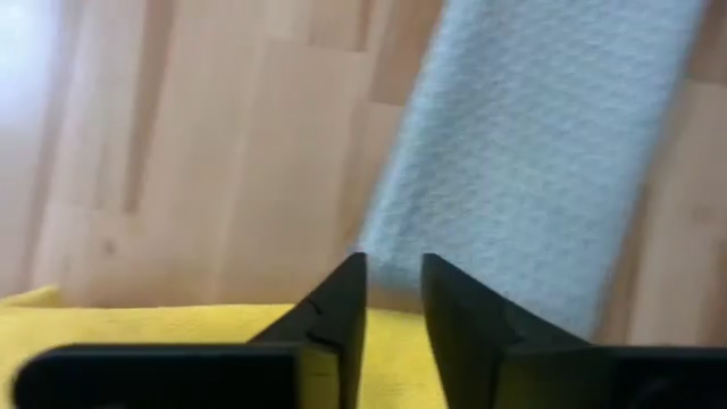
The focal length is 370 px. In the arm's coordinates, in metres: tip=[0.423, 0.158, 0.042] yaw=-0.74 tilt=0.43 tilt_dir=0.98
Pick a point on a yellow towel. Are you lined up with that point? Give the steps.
Yellow towel: pixel (41, 325)
Where the gripper would land: (398, 262)
Offset right in the image ≈ -0.129 m
Offset up in the image ≈ -0.022 m
Image right, in the arm's axes = (cos(yaw), sin(yaw)) = (cos(-0.74), sin(-0.74)) = (0.738, -0.674)
Image up, in the arm's axes = (-sin(yaw), cos(yaw)) = (0.674, 0.738)
Move = offset right × image right + offset up × image up = -0.129 × (0.738, -0.674) + (-0.022) × (0.674, 0.738) = (-0.110, 0.071) m
Target = tip + move = (0.423, 0.158) + (-0.110, 0.071) = (0.313, 0.229) m
Length of the move = √((-0.110)² + 0.071²) = 0.131 m
Lined up (within 0.02 m)? 0.131 ≥ 0.02, so no
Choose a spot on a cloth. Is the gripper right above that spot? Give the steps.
Cloth: pixel (508, 189)
Where the gripper would land: (398, 262)
Offset right in the image ≈ 0.044 m
Offset up in the image ≈ 0.029 m
Image right, in the arm's axes = (cos(yaw), sin(yaw)) = (cos(-0.74), sin(-0.74)) = (0.738, -0.674)
Image up, in the arm's axes = (-sin(yaw), cos(yaw)) = (0.674, 0.738)
Move = offset right × image right + offset up × image up = 0.044 × (0.738, -0.674) + 0.029 × (0.674, 0.738) = (0.052, -0.008) m
Target = tip + move = (0.423, 0.158) + (0.052, -0.008) = (0.475, 0.150) m
Length of the move = √(0.052² + (-0.008)²) = 0.053 m
Lined up (within 0.02 m)? 0.053 ≥ 0.02, so no
